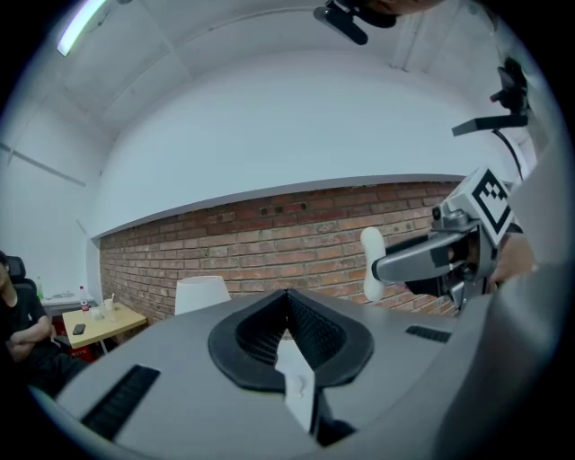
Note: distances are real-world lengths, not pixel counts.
The distance of the spot at <162, 245> from the spot at <321, 223> is about 99 cm.
The spot at <321, 223> has a depth from the camera of 62 cm.
Of the spot at <162, 245> and the spot at <342, 264>, the lower depth value goes to the spot at <342, 264>.
From the viewpoint of this photo, the spot at <230, 268> is 63 cm away.
Measured from the camera, the spot at <174, 168> is 60 cm away.
The estimated depth of the spot at <211, 177> from the camera is 56 cm.
